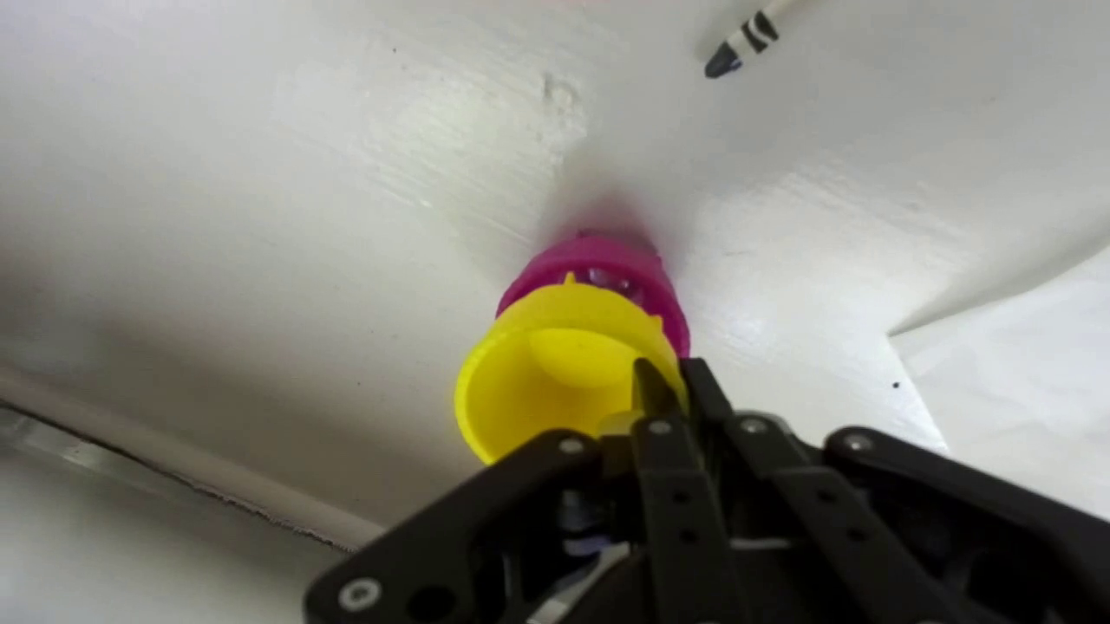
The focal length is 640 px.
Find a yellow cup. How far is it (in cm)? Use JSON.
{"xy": [545, 378], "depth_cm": 18.8}
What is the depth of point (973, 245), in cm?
18.4
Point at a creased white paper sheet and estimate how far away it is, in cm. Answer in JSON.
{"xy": [1008, 362], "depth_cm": 20.2}
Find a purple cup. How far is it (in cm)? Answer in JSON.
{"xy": [610, 263], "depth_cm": 17.5}
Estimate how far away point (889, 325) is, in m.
0.203
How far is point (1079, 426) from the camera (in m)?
0.210
